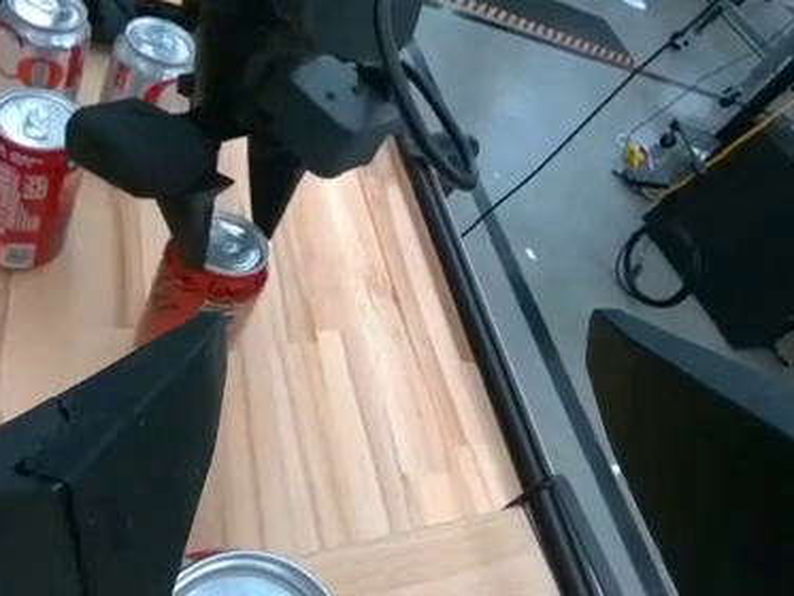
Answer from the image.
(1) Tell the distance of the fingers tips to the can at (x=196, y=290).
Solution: 12.0 in
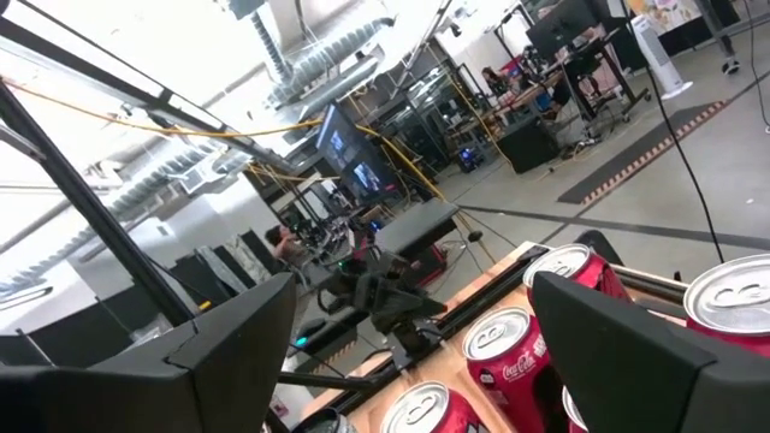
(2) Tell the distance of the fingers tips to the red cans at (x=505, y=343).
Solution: 7.1 in
